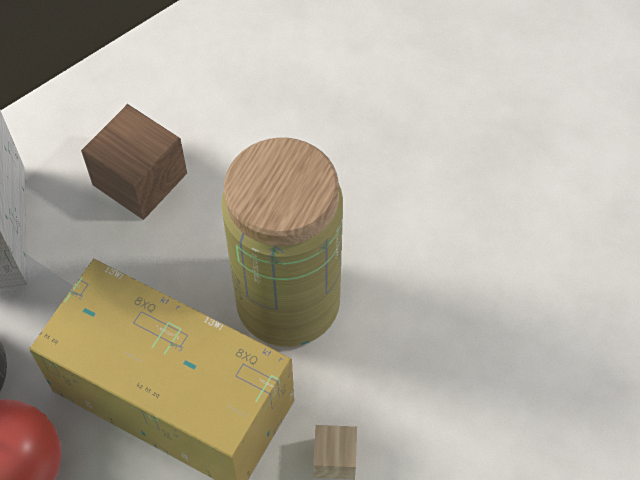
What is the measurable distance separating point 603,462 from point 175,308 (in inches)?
10.79

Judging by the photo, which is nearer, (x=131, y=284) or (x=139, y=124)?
(x=131, y=284)

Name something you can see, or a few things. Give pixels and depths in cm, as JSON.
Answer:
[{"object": "block", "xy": [135, 161], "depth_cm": 76.0}, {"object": "box", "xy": [165, 373], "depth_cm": 66.4}]

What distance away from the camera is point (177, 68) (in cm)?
85.2

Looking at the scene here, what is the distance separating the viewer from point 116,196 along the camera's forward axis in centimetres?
79.0

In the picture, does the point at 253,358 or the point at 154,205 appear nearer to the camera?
the point at 253,358

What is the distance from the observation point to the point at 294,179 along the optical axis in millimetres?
633

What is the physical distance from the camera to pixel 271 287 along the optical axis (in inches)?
26.33

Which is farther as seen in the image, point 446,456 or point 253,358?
point 446,456

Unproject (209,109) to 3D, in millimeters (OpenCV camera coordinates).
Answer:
(-78, -93, 835)

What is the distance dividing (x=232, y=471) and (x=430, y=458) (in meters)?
0.126

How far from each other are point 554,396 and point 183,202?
276 millimetres

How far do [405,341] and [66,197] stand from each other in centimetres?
25.1

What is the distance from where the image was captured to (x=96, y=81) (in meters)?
0.847

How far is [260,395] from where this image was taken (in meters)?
0.658

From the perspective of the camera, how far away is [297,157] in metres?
0.639

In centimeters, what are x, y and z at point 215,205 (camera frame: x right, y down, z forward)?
(-7.1, -2.3, 79.8)

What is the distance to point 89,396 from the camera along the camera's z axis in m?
0.693
